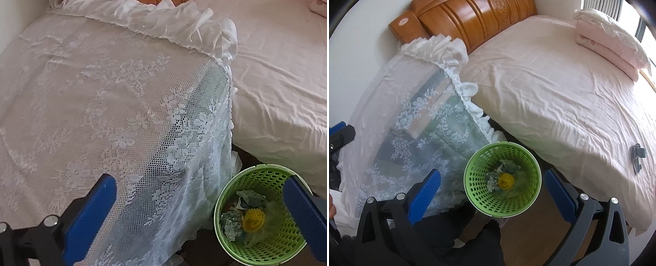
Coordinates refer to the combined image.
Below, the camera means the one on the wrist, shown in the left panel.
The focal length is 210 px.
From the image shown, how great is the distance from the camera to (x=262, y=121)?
0.57 metres

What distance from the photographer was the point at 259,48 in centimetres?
69.2

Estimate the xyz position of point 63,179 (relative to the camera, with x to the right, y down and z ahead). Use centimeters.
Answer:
(-12.9, 5.9, 23.6)

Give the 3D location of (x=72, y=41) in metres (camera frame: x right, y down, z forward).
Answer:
(-0.192, -0.178, 0.360)

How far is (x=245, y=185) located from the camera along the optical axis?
0.61m

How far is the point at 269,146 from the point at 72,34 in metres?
0.61

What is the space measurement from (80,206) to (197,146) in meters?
0.19

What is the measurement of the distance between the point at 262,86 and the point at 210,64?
1.381 feet

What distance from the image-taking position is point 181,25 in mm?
307

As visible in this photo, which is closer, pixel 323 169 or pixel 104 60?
pixel 104 60

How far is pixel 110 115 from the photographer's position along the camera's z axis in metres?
0.27

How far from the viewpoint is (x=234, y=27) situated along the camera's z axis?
0.30m

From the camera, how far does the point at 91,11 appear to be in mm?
391

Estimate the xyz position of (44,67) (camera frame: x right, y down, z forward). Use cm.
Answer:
(-23.6, -11.9, 33.9)

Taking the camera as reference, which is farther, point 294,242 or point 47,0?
point 47,0

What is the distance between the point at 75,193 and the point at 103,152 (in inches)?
2.45

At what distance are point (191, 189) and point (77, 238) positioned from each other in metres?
0.29

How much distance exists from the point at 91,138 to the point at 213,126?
17.3 cm

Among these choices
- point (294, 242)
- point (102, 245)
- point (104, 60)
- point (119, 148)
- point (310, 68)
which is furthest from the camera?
point (310, 68)

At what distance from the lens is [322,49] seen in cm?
65.8

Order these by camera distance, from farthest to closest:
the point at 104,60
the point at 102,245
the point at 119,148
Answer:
the point at 104,60 → the point at 119,148 → the point at 102,245

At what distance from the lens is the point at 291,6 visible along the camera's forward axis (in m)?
0.81

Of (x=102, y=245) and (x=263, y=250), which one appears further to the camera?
(x=263, y=250)
